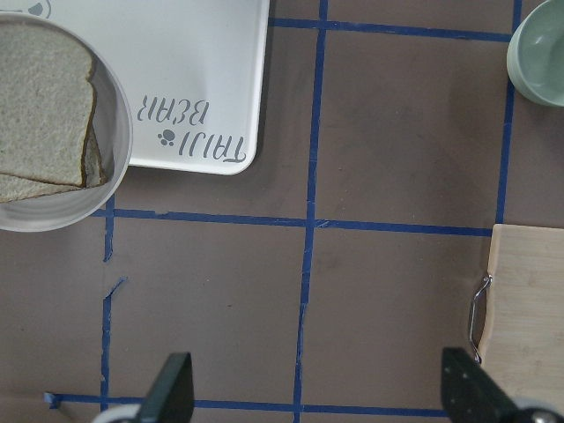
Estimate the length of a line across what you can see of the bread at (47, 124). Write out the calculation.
Real size ≈ 12.4 cm
Edges: (47, 28), (47, 183)
Apparent size = 183 - 28 = 155 px
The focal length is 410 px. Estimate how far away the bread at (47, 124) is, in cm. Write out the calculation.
Distance = focal length * real size / apparent size = 410 * 12.4 / 155 = 32.8 cm
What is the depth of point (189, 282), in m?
0.51
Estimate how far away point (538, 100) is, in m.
0.47
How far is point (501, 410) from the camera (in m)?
0.11
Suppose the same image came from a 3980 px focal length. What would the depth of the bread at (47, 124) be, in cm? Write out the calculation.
Distance = focal length * real size / apparent size = 3980 * 12.4 / 155 = 318.4 cm
